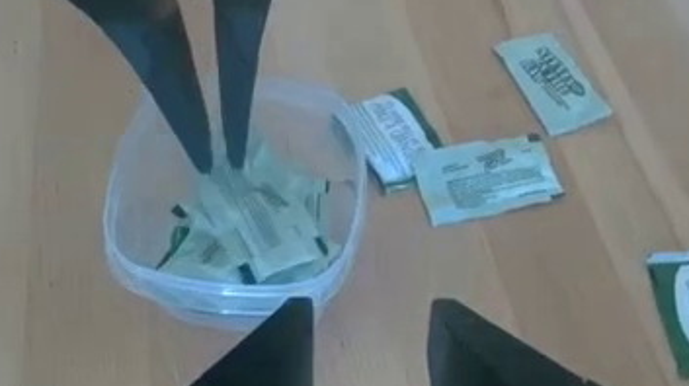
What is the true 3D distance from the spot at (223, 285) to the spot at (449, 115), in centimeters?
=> approx. 16 cm
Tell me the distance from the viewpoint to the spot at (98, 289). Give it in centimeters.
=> approx. 24 cm
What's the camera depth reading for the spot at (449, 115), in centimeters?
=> approx. 30 cm
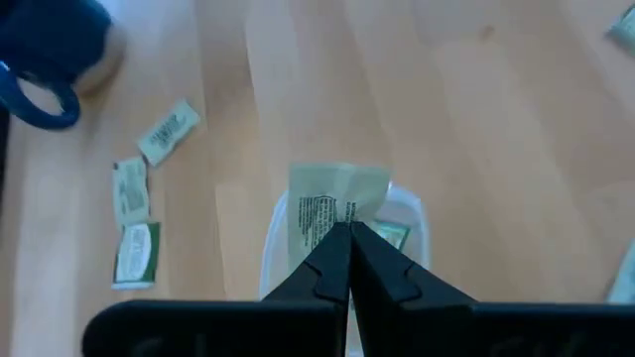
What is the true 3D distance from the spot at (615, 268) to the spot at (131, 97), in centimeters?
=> approx. 40 cm
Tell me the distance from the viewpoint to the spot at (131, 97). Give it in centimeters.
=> approx. 31 cm
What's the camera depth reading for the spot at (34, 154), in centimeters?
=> approx. 33 cm
